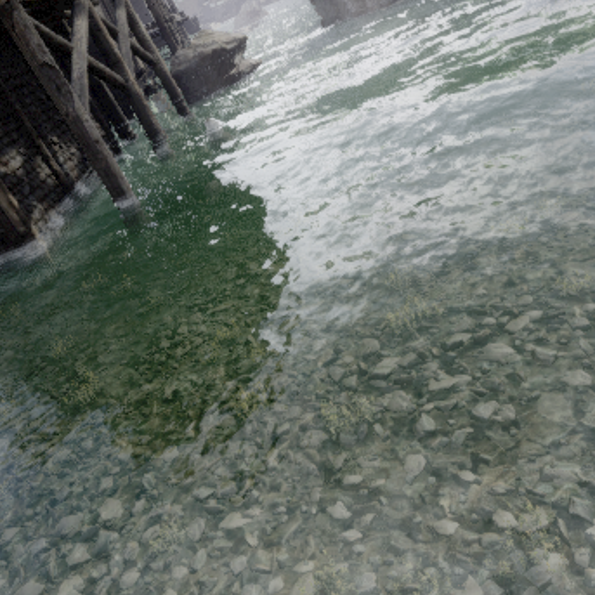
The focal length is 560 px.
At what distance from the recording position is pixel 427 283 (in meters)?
5.98

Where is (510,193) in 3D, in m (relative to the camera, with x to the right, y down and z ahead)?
(2.56, -1.25, 6.95)

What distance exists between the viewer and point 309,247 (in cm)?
770

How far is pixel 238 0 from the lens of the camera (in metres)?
54.4

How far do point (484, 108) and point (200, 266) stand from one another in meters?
5.42

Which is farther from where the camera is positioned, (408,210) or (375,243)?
(408,210)

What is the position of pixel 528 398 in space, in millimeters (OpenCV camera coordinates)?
(1704, 756, 4229)

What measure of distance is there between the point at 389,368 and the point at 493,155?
4432mm

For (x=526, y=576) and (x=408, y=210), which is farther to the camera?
(x=408, y=210)

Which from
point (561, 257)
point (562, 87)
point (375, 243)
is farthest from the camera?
point (562, 87)

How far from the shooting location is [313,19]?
28.2m

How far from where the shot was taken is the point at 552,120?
27.1 ft

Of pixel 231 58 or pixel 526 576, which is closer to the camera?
pixel 526 576

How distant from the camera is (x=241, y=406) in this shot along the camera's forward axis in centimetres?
511

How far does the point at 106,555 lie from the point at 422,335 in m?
3.32

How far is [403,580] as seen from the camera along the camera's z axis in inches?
132

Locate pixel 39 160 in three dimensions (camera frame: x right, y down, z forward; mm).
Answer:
(-6176, -3249, 12956)

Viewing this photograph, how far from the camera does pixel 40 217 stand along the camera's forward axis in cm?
1202

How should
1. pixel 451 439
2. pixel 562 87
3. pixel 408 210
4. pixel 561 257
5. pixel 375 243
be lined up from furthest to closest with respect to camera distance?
pixel 562 87
pixel 408 210
pixel 375 243
pixel 561 257
pixel 451 439

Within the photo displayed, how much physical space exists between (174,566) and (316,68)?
57.1 ft

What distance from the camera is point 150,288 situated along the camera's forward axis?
8.24 metres

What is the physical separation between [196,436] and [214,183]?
7682 mm

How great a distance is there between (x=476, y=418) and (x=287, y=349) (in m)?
2.20
